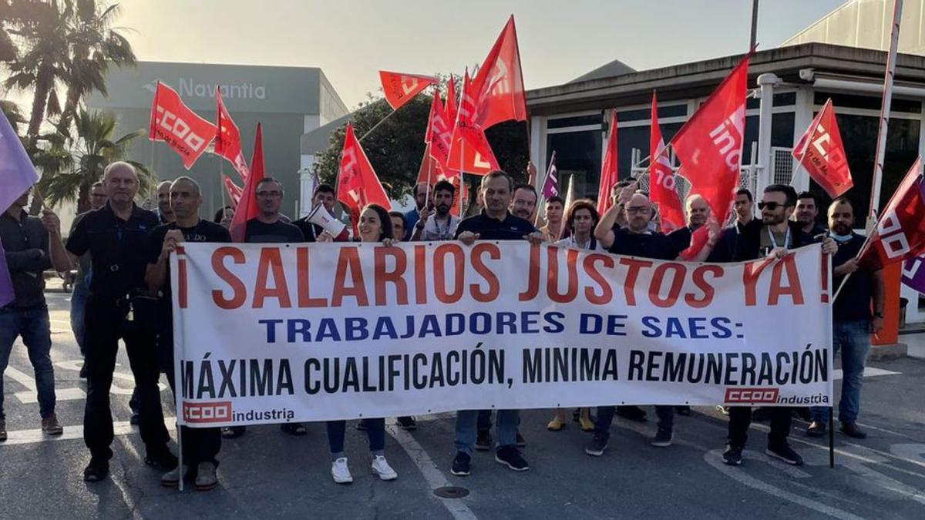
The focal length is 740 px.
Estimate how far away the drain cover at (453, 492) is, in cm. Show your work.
Opposite edges: (433, 492), (469, 492)
Actual span ≈ 22.5 cm
Span in pixels = 469 - 433 = 36 px
Distance = focal length * actual span / span in pixels = 740 * 22.5 / 36 = 462.5 cm
